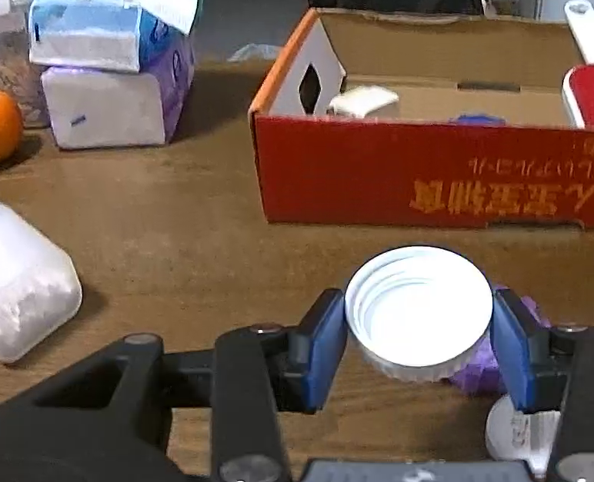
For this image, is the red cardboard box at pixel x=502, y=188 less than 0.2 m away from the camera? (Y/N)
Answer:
N
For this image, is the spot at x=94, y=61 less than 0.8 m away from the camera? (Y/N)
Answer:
Y
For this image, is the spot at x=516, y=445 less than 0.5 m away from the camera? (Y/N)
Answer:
Y
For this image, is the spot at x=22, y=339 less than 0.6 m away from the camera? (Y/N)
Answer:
Y
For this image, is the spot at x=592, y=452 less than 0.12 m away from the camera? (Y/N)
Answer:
Y
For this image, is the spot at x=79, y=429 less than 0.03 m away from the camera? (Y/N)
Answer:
N
